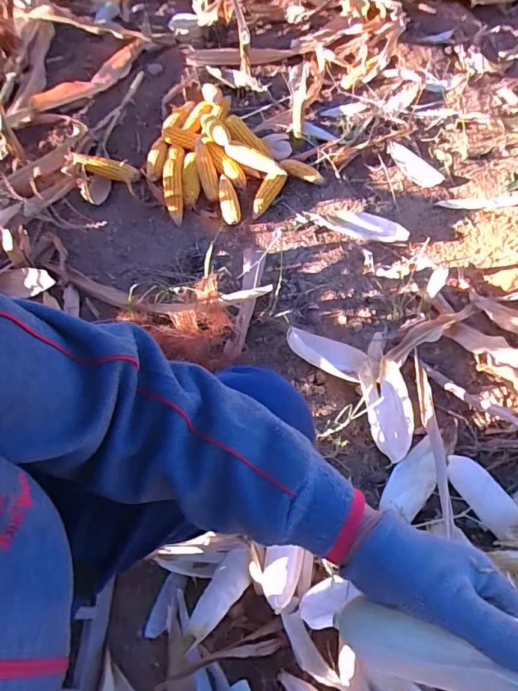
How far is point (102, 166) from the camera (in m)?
1.151
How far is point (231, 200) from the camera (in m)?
1.121
